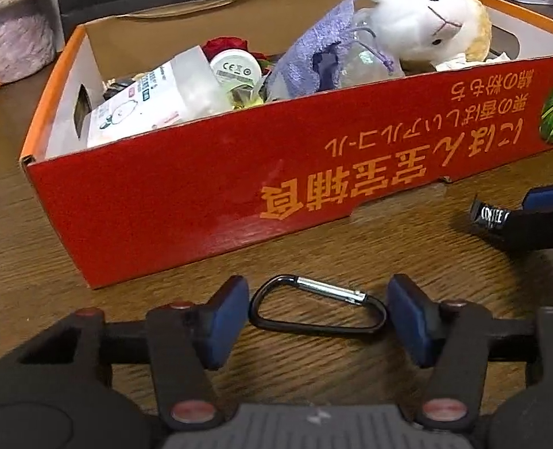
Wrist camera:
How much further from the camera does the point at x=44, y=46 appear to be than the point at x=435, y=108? 26.9 centimetres
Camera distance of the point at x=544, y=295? 16.0 centimetres
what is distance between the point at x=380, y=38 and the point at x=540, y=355 22.1 centimetres
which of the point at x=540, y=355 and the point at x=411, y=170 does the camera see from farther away the point at x=411, y=170
